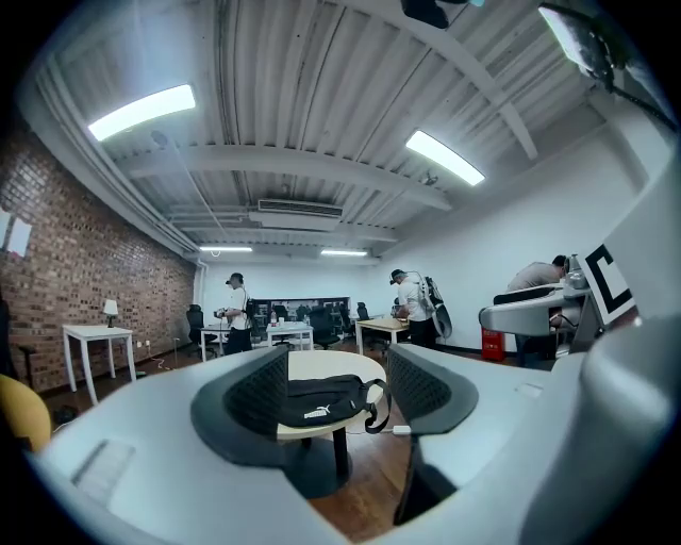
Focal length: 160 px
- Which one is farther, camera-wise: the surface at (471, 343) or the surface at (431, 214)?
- The surface at (431, 214)
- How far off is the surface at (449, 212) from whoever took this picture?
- 2.73 m
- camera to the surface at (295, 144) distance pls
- 1.62 m
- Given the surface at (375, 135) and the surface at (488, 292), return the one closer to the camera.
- The surface at (375, 135)
